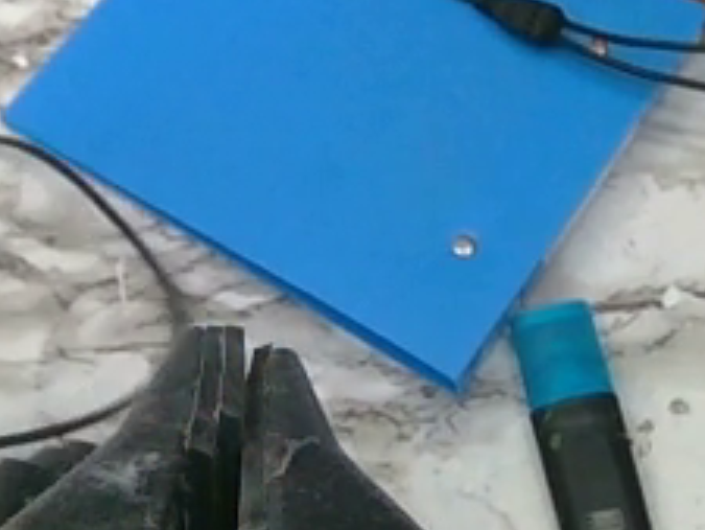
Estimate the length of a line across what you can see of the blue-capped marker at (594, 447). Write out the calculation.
True span ~ 2.6 cm
Edges: (542, 462), (627, 439)
Span in pixels = sqrt((627 - 542)**2 + (462 - 439)**2) = 88 px
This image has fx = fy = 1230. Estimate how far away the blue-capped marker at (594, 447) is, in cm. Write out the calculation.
Depth = focal length * true span / span in pixels = 1230 * 2.6 / 88 = 36.3 cm
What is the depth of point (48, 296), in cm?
45.7
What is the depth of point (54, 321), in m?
0.452
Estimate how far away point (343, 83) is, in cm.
45.6
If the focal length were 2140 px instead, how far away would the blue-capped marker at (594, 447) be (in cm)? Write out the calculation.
Depth = focal length * true span / span in pixels = 2140 * 2.6 / 88 = 63.2 cm
